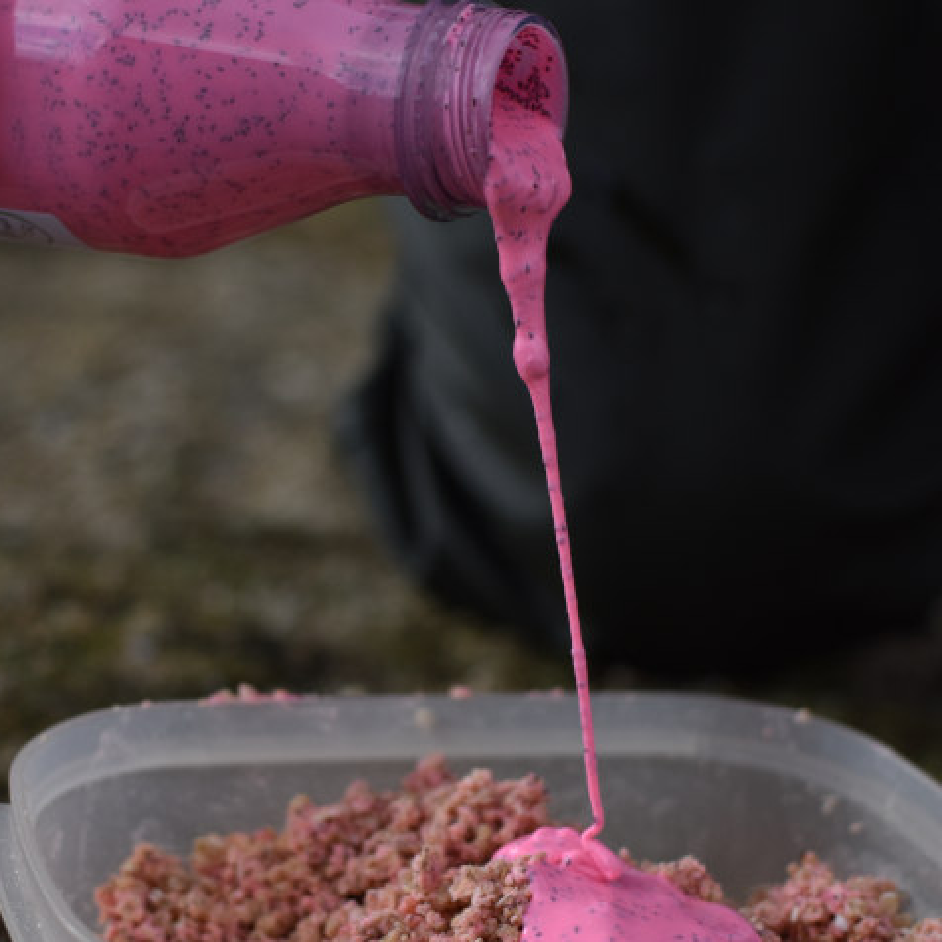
Tell me the width of the screw thread on bottle neck in the real world.
[A] 0.9 inches [B] 1.5 inches [C] 0.6 inches [D] 2.4 inches
[B]
What is the distance between the camera and the screw thread on bottle neck?
[A] 19.3 inches [B] 39.6 inches [C] 81.4 inches
[A]
